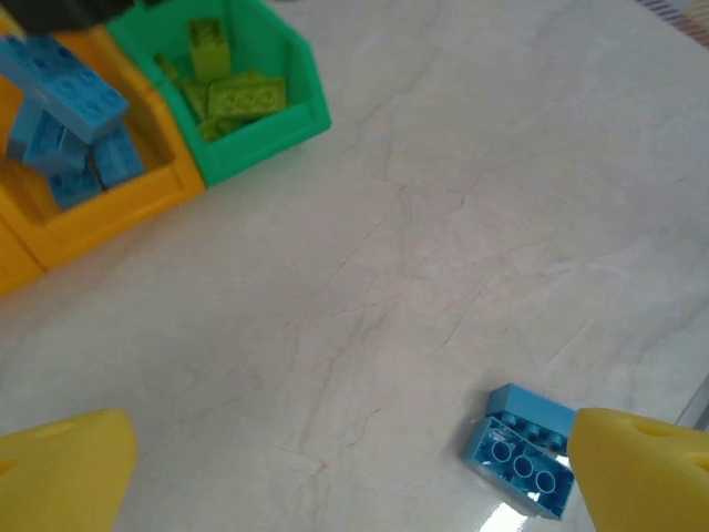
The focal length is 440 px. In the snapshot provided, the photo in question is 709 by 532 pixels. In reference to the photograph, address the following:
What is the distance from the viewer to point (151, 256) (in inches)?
12.95

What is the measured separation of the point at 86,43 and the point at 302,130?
177 mm

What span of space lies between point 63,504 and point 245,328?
244mm

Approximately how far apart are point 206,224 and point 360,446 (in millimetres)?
204

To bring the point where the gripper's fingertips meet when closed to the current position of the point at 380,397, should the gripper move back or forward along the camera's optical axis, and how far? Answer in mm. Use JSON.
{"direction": "forward", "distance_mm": 212}

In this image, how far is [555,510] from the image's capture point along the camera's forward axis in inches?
10.47

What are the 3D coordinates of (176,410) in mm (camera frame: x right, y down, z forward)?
(-113, 94, 284)

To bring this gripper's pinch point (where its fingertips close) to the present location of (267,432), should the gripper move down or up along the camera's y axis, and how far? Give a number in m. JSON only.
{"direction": "down", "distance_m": 0.074}

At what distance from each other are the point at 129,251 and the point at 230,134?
11.7 centimetres

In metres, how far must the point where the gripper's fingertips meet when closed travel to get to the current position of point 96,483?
0.050

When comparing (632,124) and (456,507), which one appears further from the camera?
(632,124)

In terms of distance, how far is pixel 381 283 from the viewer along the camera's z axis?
344 millimetres

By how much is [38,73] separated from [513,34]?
0.484m

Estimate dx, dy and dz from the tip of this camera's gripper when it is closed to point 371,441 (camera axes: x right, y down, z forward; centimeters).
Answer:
(1.5, 8.2, 19.8)

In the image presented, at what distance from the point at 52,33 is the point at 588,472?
0.252m

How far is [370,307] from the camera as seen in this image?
0.334 metres

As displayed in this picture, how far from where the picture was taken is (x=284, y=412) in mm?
292

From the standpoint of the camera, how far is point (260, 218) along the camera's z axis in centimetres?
35.6

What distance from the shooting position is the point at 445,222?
0.378 meters

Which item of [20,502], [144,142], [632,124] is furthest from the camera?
[632,124]

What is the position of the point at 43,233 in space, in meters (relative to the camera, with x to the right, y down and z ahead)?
(-0.196, -0.022, 0.277)

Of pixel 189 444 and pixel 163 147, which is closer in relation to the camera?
pixel 189 444

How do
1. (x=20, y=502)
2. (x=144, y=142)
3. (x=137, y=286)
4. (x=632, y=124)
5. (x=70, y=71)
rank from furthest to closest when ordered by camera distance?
(x=632, y=124)
(x=144, y=142)
(x=137, y=286)
(x=70, y=71)
(x=20, y=502)

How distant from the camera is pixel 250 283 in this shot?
33.0 centimetres

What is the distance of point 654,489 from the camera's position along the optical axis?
0.226 feet

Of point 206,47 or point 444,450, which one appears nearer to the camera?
point 444,450

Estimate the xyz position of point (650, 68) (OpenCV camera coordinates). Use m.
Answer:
(0.363, -0.239, 0.516)
